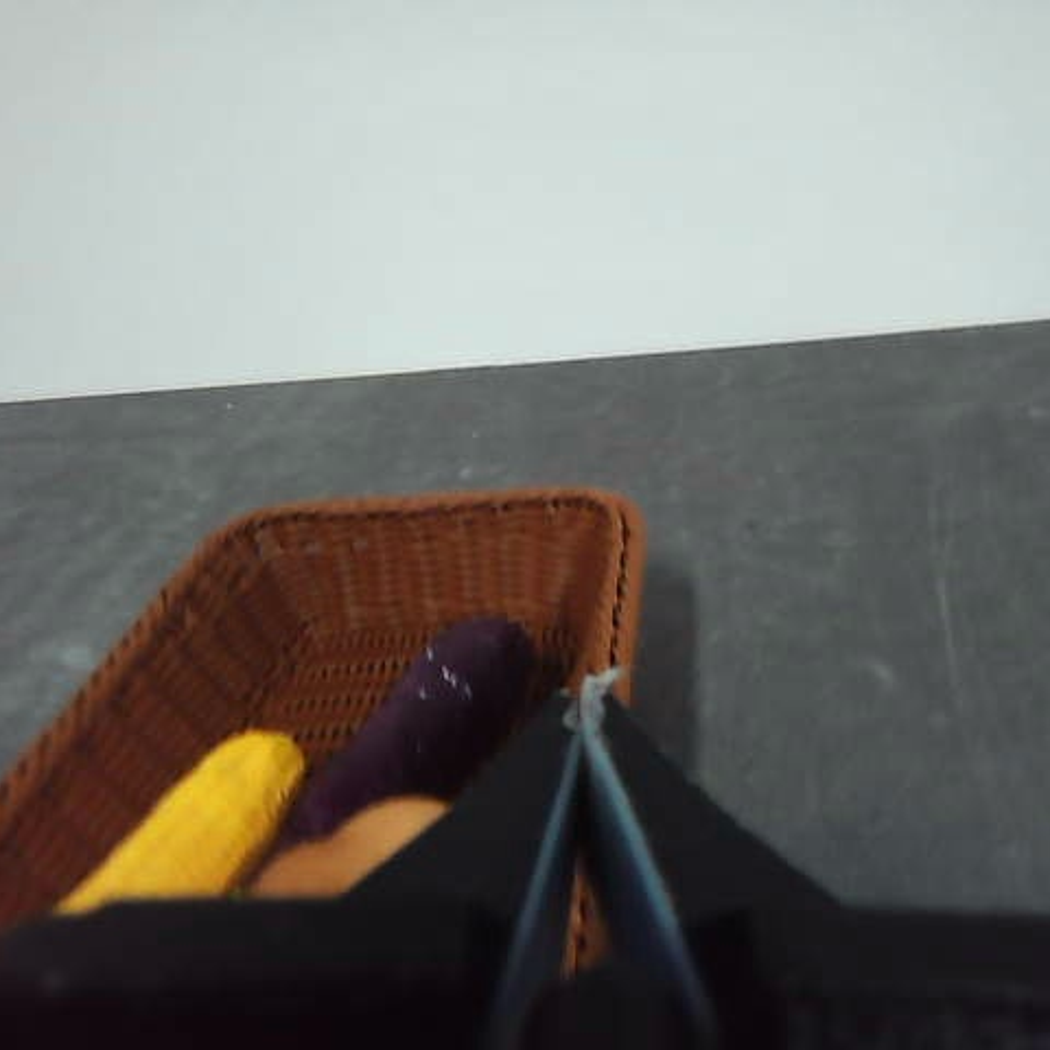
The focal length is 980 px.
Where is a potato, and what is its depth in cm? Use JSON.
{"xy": [351, 843], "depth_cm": 26.4}
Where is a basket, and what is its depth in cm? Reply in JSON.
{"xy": [425, 547], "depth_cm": 44.7}
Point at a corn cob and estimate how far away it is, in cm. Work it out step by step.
Pixel: (195, 823)
Edge pixels: (156, 808), (235, 883)
Size in pixels = sqrt((235 - 156)**2 + (883 - 808)**2) = 109 px
Physical size ~ 3.5 cm
Depth = focal length * physical size / size in pixels = 980 * 3.5 / 109 = 31.5 cm
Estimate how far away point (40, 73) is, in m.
0.677
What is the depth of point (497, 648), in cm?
36.8
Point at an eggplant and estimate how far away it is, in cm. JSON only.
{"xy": [425, 707], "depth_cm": 34.0}
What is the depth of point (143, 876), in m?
0.281
